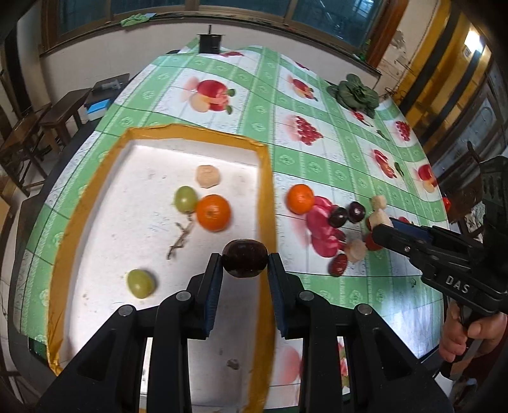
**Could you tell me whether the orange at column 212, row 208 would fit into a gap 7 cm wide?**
yes

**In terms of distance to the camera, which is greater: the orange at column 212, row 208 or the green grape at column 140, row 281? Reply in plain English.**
My answer is the orange.

